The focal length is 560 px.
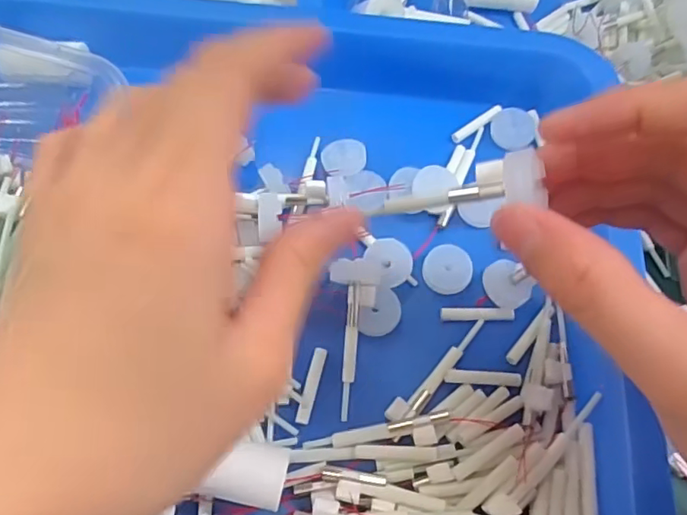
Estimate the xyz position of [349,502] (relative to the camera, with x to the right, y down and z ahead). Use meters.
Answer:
(0.002, 0.088, 0.201)

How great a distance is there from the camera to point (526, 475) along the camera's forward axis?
19.8 cm

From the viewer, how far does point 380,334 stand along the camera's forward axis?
0.235 metres

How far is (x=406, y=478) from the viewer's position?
0.681ft

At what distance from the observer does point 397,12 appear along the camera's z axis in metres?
0.279

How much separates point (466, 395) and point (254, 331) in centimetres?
11.7

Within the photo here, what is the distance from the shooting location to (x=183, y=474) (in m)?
0.130

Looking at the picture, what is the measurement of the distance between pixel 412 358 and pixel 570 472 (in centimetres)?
7.1

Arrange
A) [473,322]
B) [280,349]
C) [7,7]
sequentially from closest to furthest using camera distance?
[280,349], [473,322], [7,7]

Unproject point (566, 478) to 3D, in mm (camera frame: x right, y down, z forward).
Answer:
(79, 78, 198)

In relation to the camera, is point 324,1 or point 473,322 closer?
point 473,322

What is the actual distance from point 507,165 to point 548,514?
125 millimetres

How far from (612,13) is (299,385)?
0.956 feet

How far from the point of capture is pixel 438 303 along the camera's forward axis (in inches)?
9.45

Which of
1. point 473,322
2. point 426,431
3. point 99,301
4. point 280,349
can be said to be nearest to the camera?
point 99,301

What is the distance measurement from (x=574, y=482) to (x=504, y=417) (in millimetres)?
32

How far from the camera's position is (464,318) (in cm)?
23.6

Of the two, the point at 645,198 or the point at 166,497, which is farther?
the point at 645,198

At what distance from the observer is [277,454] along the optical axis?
0.199m

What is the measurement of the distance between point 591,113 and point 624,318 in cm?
5.2

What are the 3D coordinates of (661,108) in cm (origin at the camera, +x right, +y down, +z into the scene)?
(7.6, -3.5, 13.4)

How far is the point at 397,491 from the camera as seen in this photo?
20.1cm

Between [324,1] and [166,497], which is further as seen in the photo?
[324,1]
